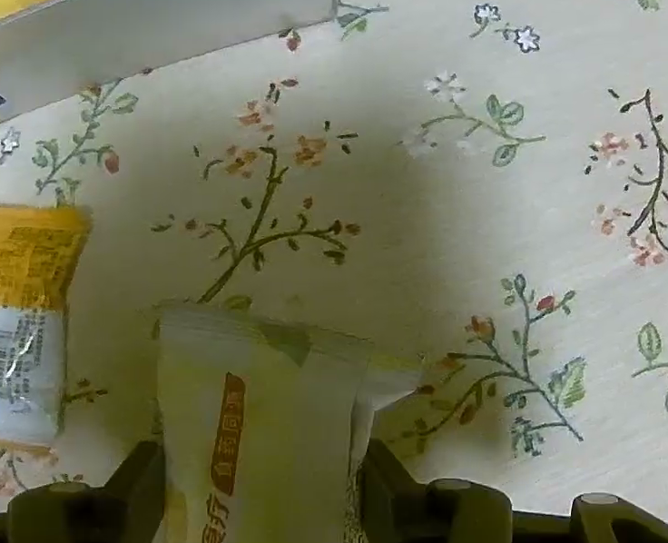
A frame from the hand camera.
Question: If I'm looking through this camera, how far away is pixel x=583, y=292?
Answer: 0.178 meters

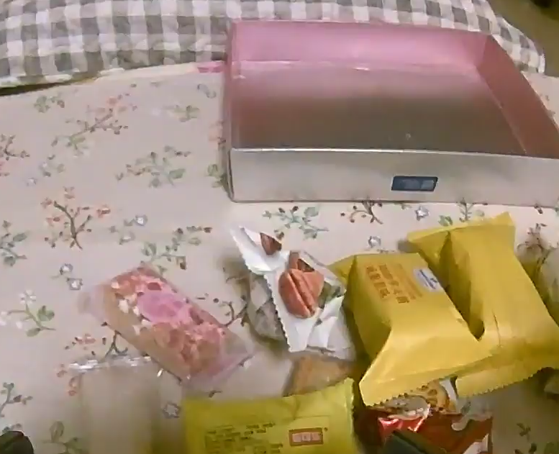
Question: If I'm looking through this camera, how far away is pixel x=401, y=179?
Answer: 0.361 meters

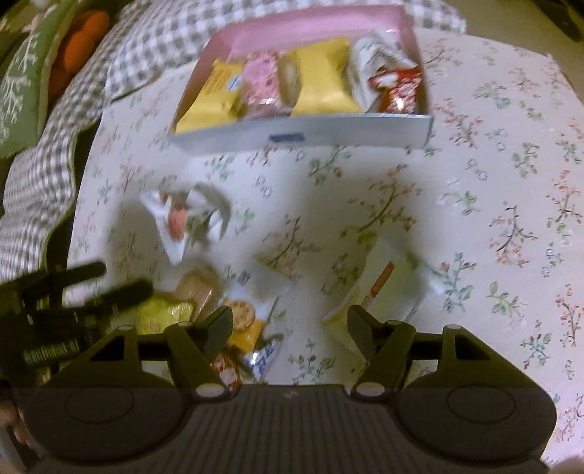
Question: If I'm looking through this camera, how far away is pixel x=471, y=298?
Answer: 0.177 meters

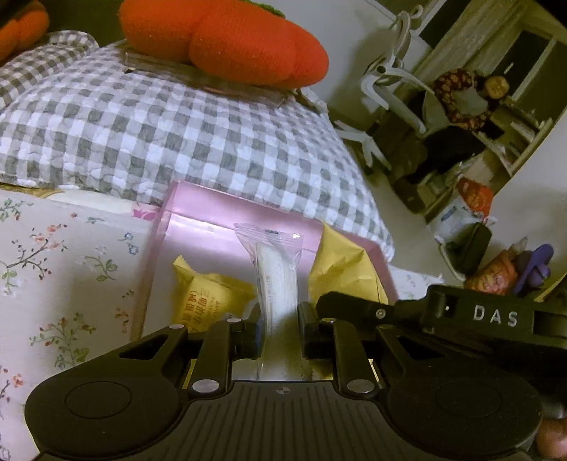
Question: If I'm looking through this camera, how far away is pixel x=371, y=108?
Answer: 1.946 meters

